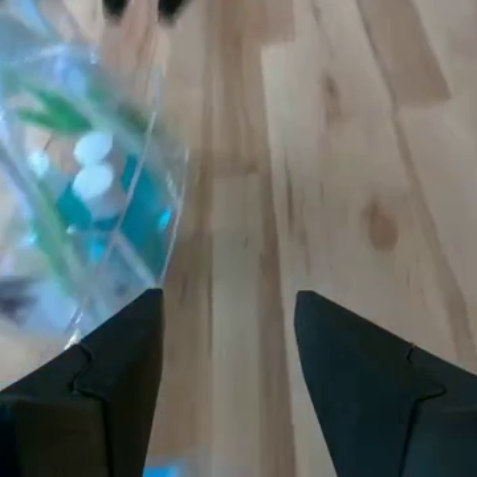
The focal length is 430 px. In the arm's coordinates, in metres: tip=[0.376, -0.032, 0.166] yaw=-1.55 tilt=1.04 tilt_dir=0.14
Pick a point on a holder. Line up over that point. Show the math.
Holder: pixel (94, 199)
Where the gripper would land: (270, 458)
Offset right in the image: about -0.072 m
Offset up in the image: about 0.105 m
Image right, in the arm's axes = (cos(yaw), sin(yaw)) = (cos(-1.55), sin(-1.55)) = (0.021, -1.000)
Image up, in the arm's axes = (-sin(yaw), cos(yaw)) = (1.000, 0.021)
Move = offset right * image right + offset up * image up = -0.072 * (0.021, -1.000) + 0.105 * (1.000, 0.021) = (0.103, 0.074) m
Goal = tip + move = (0.376, -0.032) + (0.103, 0.074) = (0.479, 0.042) m
Length of the move = sqrt(0.103^2 + 0.074^2) = 0.127 m
Lined up before moving (within 0.02 m)? 0.127 >= 0.02, so no
